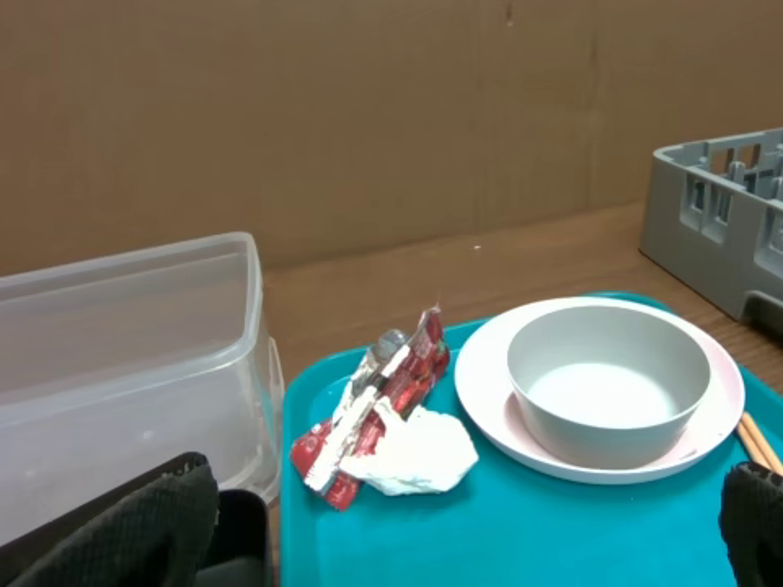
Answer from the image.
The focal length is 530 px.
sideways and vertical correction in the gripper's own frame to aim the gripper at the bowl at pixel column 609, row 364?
Right: 98 millimetres, down: 137 millimetres.
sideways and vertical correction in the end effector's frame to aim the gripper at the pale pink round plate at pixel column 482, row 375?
Right: 8 millimetres, down: 141 millimetres.
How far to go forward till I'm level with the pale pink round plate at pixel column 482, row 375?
237 millimetres.
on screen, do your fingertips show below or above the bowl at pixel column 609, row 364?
Below.
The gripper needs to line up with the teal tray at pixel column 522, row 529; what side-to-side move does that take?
Right: 28 millimetres.
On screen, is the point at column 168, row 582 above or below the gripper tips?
Below.
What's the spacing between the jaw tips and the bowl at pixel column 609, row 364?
298 millimetres.
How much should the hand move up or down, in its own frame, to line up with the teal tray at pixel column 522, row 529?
Down: 162 millimetres.
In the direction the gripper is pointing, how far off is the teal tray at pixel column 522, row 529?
126 millimetres.
